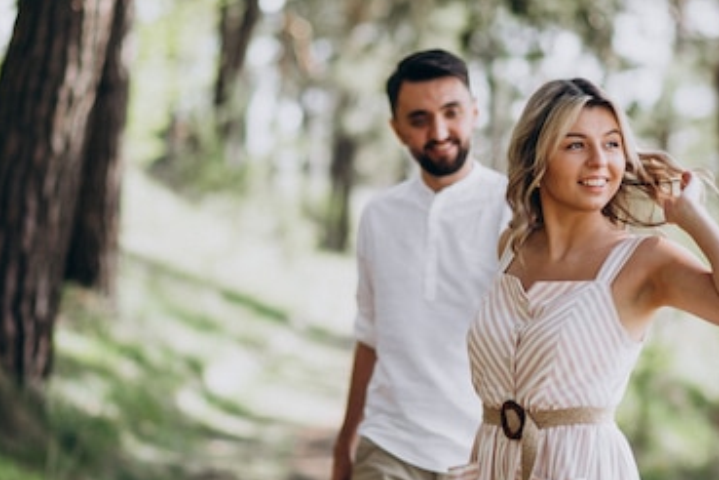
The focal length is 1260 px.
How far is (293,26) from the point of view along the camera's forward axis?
3197 cm

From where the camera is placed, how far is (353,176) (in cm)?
4458

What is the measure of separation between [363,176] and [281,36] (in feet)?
61.4

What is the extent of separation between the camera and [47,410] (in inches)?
325

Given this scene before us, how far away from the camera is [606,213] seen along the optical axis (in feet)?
12.1

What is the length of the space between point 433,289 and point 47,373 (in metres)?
4.66

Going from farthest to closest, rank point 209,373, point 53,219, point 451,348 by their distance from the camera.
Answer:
point 209,373, point 53,219, point 451,348

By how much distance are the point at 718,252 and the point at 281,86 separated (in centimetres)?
3449

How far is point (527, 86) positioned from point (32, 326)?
44.8 ft

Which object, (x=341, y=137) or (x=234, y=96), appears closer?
(x=234, y=96)

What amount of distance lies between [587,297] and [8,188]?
527 cm

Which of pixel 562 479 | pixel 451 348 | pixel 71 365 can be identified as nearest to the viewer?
pixel 562 479

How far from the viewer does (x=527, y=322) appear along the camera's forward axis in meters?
3.51

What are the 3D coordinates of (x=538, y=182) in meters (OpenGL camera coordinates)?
(0.51, 0.16, -3.59)

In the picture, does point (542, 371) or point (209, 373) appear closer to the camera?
point (542, 371)

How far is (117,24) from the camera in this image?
11.9 m

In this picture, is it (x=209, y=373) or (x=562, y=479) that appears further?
(x=209, y=373)

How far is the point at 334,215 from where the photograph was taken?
40.9 metres

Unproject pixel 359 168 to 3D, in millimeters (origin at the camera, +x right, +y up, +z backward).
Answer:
(2, 2755, -48961)

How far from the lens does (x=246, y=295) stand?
1984cm

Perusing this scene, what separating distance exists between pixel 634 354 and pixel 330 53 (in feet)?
106

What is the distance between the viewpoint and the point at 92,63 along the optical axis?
8.09 meters

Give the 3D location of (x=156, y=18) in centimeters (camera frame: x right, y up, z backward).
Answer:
(-285, 311, -1782)
